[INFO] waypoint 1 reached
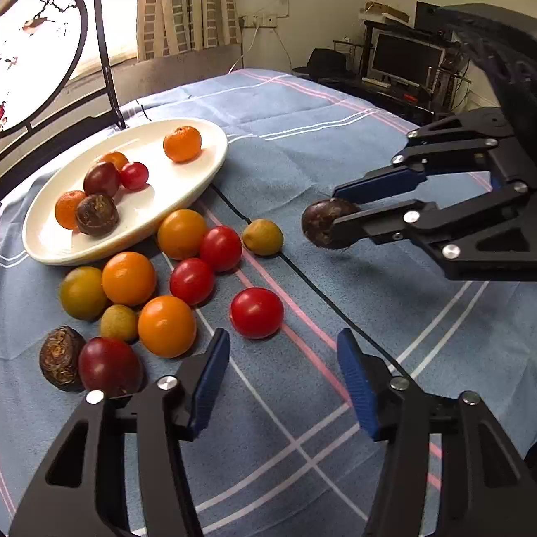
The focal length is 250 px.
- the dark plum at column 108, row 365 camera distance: 4.1 in
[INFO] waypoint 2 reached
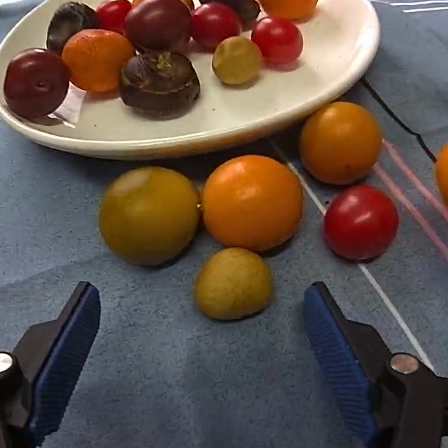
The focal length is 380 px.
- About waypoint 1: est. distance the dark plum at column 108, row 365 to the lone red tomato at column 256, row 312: 3.4 in
